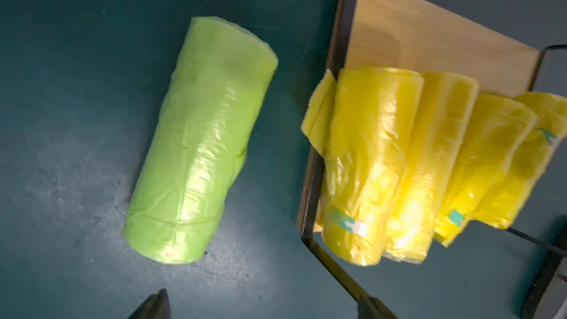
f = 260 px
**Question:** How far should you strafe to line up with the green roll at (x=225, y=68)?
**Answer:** 2.0 cm to the left

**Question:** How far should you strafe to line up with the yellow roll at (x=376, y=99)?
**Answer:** 6.8 cm to the right

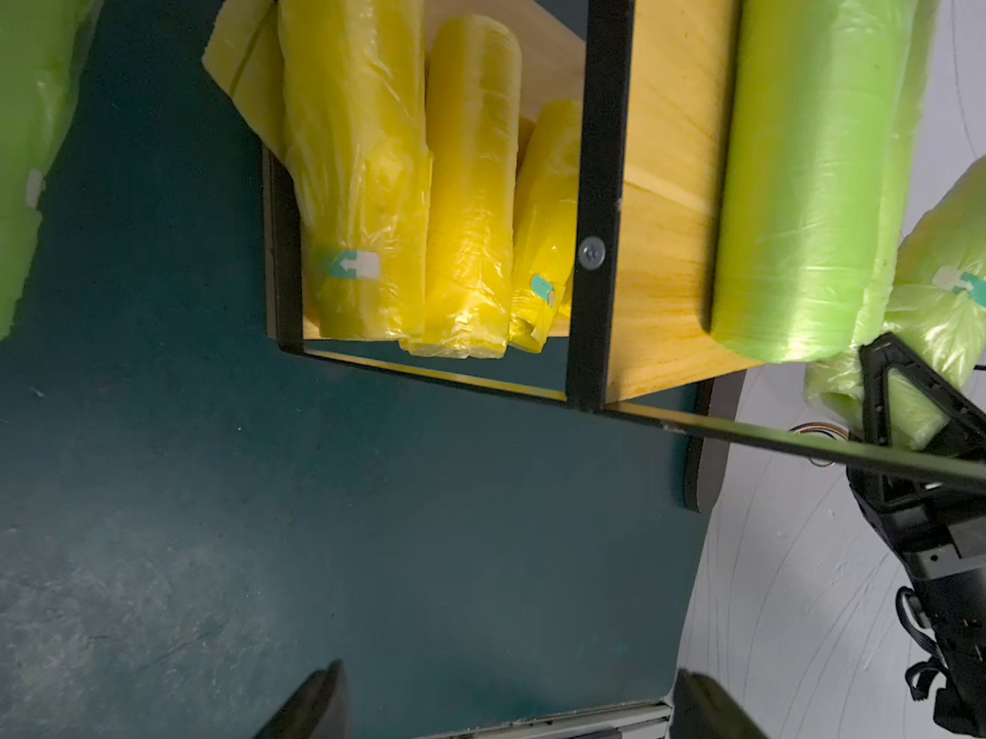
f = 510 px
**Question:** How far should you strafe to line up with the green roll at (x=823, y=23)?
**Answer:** 7.9 cm to the right

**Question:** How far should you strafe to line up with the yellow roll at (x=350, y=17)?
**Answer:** 5.6 cm to the left

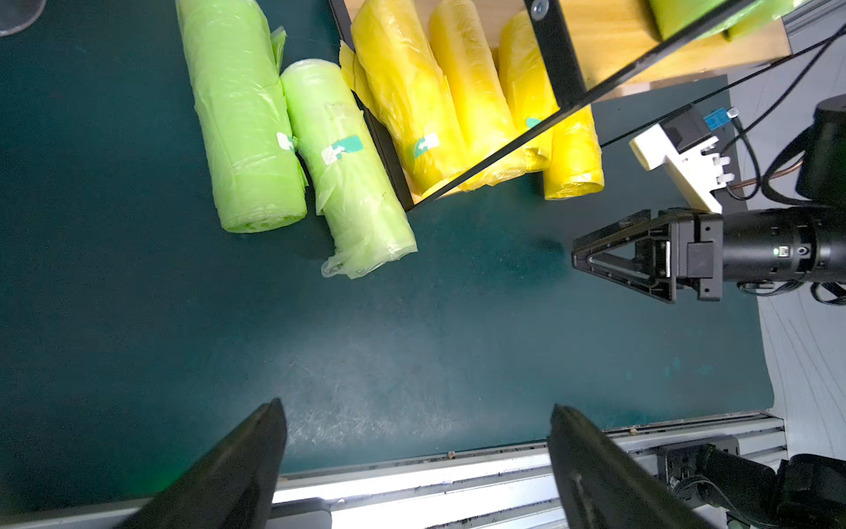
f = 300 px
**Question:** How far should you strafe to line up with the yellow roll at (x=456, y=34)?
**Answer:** 3.1 cm to the right

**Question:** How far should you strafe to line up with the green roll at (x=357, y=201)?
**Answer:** 4.1 cm to the left

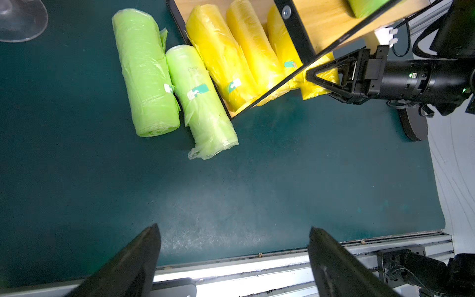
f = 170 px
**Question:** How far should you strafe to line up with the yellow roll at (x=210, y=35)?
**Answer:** 3.2 cm to the left

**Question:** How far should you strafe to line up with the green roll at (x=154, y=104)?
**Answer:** 9.0 cm to the left

